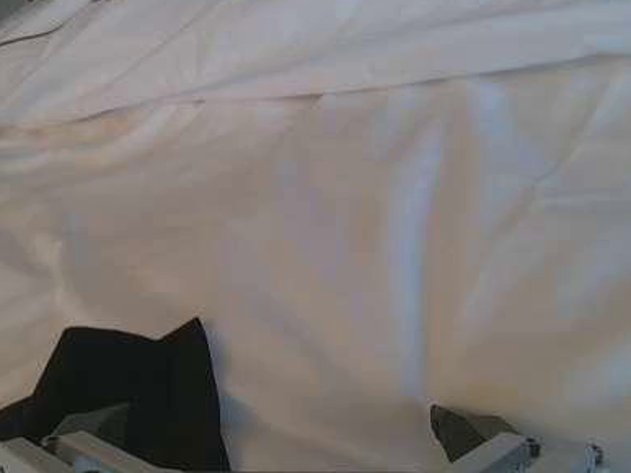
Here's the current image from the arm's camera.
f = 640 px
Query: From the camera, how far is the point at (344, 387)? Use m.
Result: About 0.241 m.
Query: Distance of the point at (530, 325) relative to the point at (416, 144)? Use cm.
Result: About 13.4 cm.
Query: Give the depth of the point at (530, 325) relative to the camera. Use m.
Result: About 0.227 m.
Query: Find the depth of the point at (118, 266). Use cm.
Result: About 37.8 cm.
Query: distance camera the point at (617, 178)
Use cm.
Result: About 25.4 cm.
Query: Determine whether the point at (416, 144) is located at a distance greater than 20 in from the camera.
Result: No.
